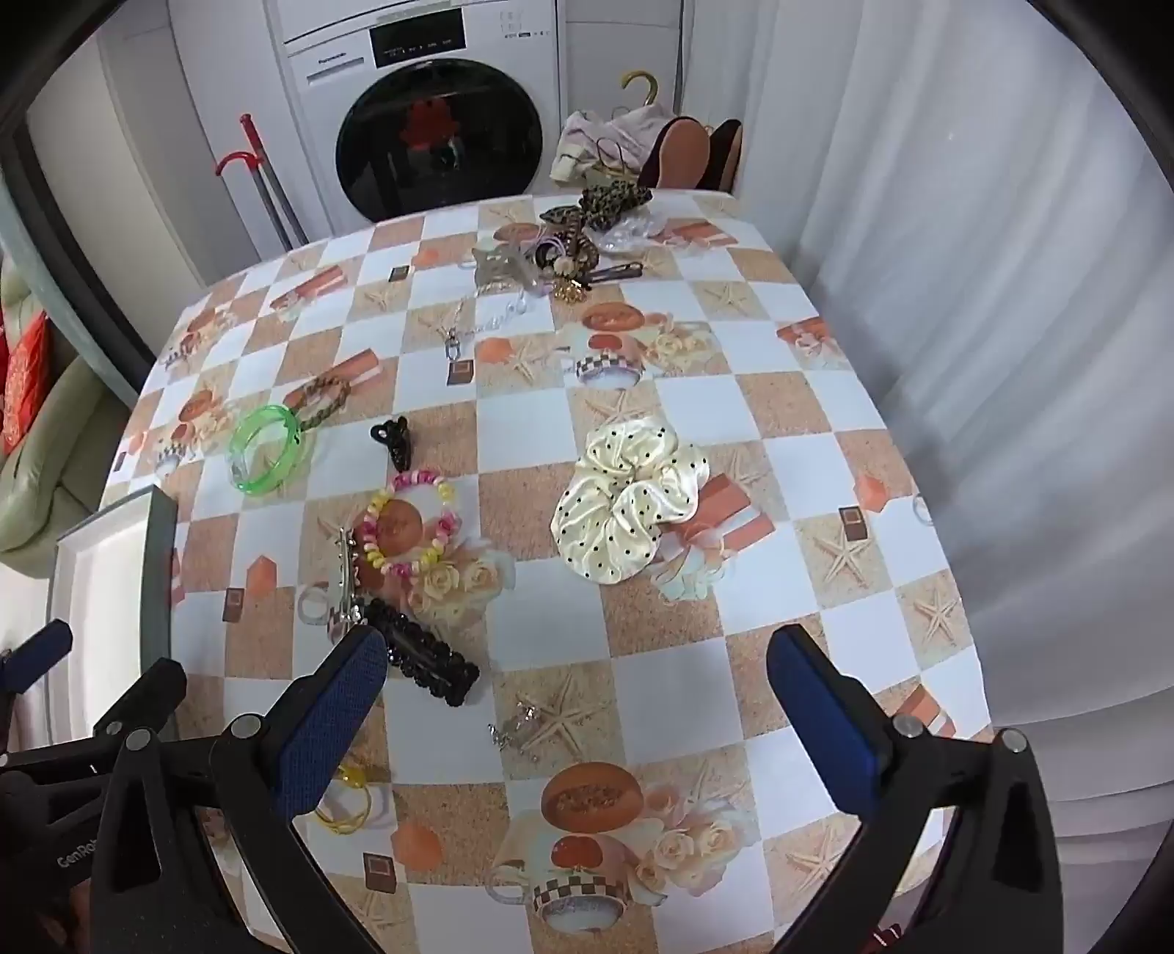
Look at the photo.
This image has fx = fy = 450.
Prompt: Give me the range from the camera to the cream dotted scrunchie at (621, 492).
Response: ~9.5 in

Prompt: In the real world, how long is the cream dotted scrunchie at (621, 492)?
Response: ~3.8 in

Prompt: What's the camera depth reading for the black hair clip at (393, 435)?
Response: ~11.2 in

